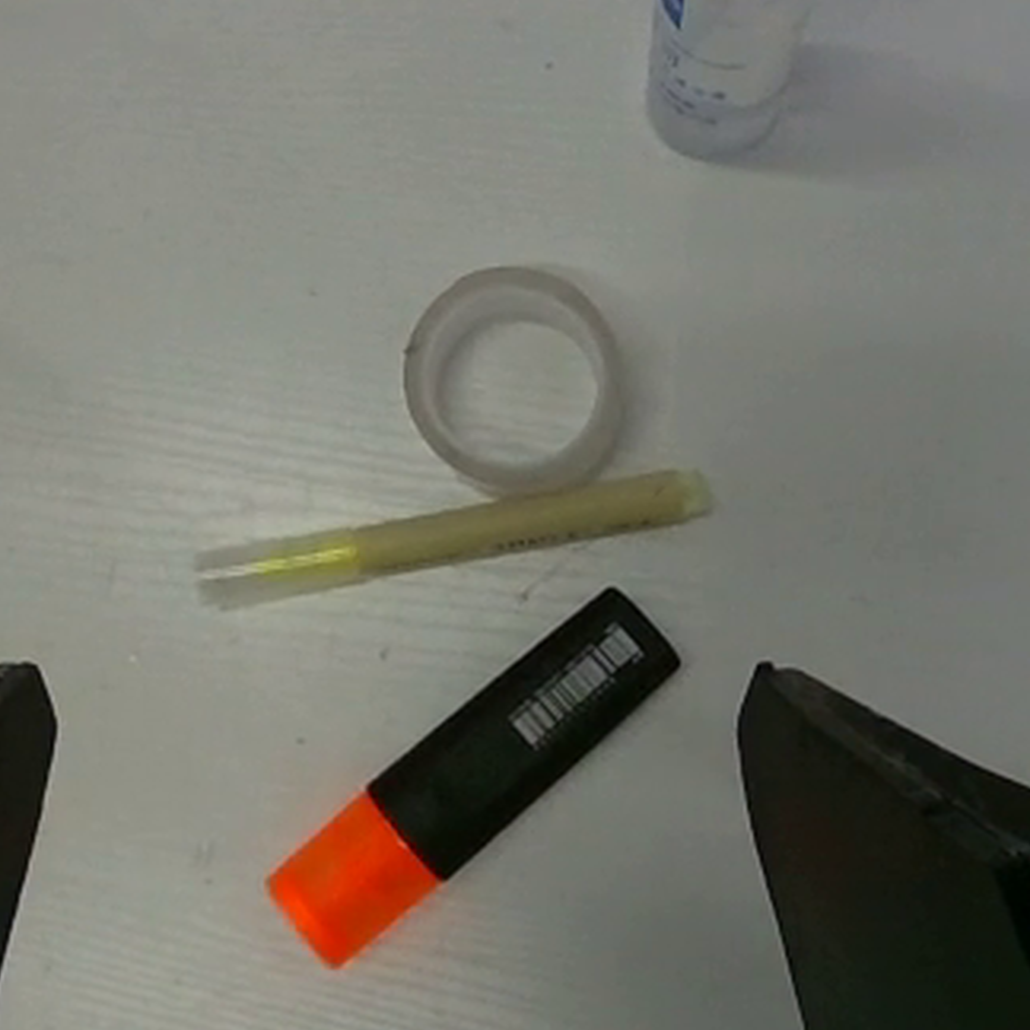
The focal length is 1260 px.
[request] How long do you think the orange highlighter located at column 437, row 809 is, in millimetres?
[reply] 104
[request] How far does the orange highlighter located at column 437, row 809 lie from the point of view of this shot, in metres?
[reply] 0.277
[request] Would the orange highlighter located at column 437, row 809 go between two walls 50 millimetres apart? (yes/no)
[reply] Yes
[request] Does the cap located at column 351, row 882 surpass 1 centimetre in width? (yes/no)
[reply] Yes
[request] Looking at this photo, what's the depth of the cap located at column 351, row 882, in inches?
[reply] 10.9
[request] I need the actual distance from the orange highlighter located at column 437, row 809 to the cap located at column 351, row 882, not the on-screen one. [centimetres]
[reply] 2.5
